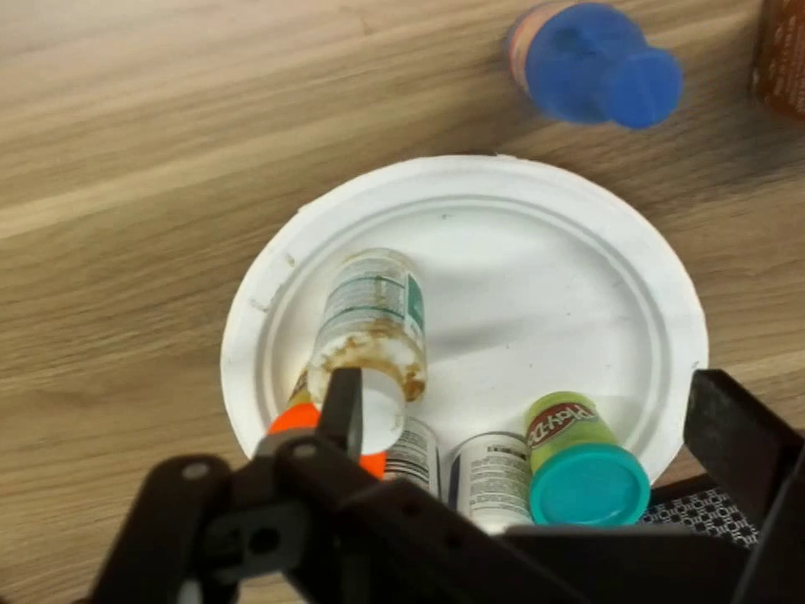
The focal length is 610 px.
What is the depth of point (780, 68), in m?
0.21
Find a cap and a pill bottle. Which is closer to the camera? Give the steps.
Cap: at (589, 483), depth: about 26.2 cm
Pill bottle: at (369, 338), depth: about 20.3 cm
Compare the depths: 20.3 < 26.2
Closer: pill bottle
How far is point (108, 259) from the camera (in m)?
0.27
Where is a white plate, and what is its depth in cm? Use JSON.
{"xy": [563, 303], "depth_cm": 28.1}
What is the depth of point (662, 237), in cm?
24.6
